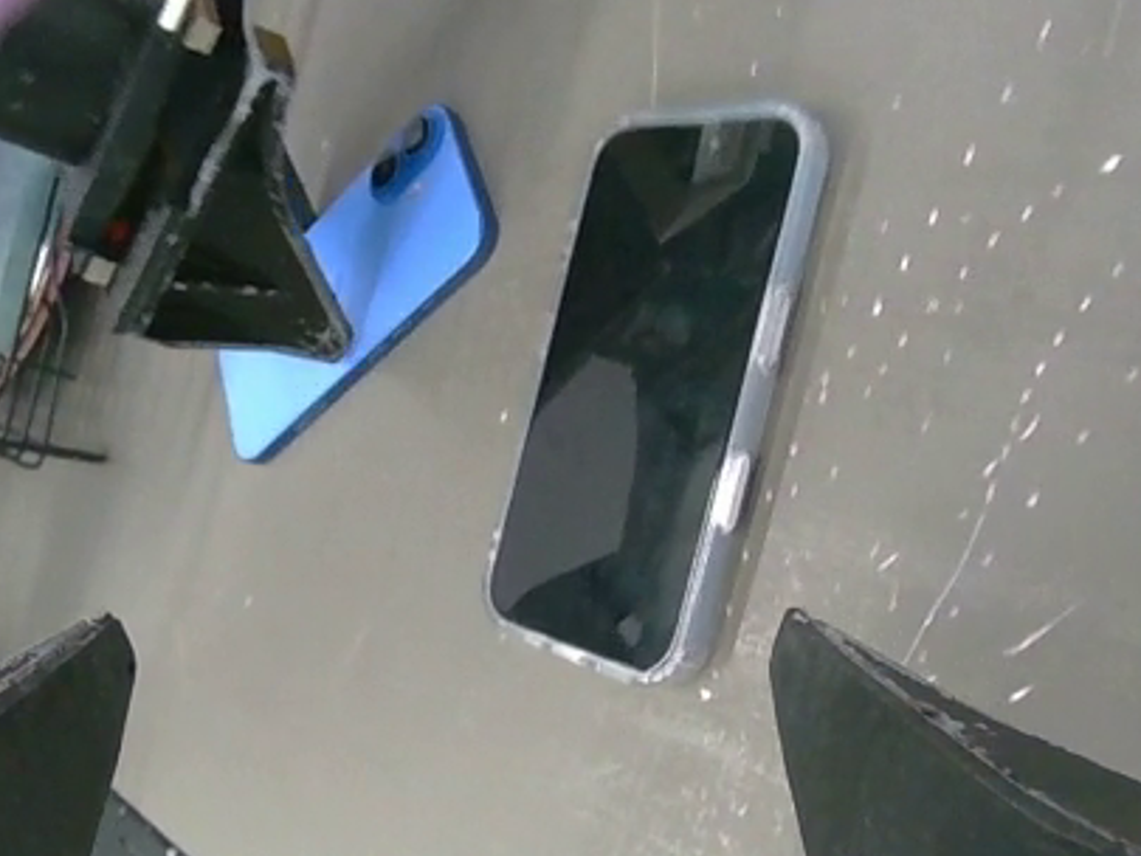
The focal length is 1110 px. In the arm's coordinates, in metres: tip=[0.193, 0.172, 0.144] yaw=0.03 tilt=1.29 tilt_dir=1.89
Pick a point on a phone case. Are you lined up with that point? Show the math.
Phone case: at (725, 516)
Going straight down, the gripper lands at: (891, 714)
Offset right in the image ≈ -0.032 m
Offset up in the image ≈ 0.049 m
Image right, in the arm's axes = (cos(yaw), sin(yaw)) = (cos(0.03), sin(0.03)) = (1.000, 0.030)
Image up, in the arm's axes = (-sin(yaw), cos(yaw)) = (-0.030, 1.000)
Move = offset right * image right + offset up * image up = -0.032 * (1.000, 0.030) + 0.049 * (-0.030, 1.000) = (-0.033, 0.048) m
Goal = tip + move = (0.193, 0.172) + (-0.033, 0.048) = (0.160, 0.220) m
Distance to move = sqrt((-0.033)^2 + 0.048^2) = 0.058 m
Lined up (within 0.02 m)? 0.058 >= 0.02, so no
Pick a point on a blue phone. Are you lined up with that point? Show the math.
Blue phone: at (407, 235)
Going straight down, the gripper lands at: (891, 714)
Offset right in the image ≈ -0.147 m
Offset up in the image ≈ 0.171 m
Image right, in the arm's axes = (cos(yaw), sin(yaw)) = (cos(0.03), sin(0.03)) = (1.000, 0.030)
Image up, in the arm's axes = (-sin(yaw), cos(yaw)) = (-0.030, 1.000)
Move = offset right * image right + offset up * image up = -0.147 * (1.000, 0.030) + 0.171 * (-0.030, 1.000) = (-0.152, 0.167) m
Goal = tip + move = (0.193, 0.172) + (-0.152, 0.167) = (0.041, 0.339) m
Distance to move = sqrt((-0.152)^2 + 0.167^2) = 0.226 m
Lined up (within 0.02 m)? 0.226 >= 0.02, so no
